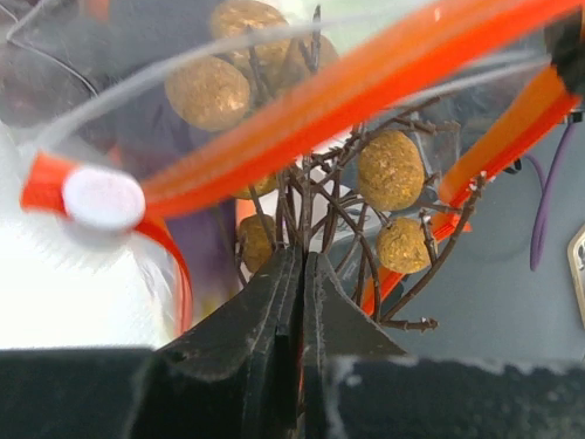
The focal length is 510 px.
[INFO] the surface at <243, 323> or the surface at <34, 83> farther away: The surface at <34, 83>.
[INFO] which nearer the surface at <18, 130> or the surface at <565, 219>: The surface at <18, 130>.
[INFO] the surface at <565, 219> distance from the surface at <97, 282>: 0.564 m.
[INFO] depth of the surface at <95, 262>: 0.307 m.
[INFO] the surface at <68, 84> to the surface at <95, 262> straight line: 0.103 m.
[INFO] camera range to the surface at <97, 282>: 0.309 m.
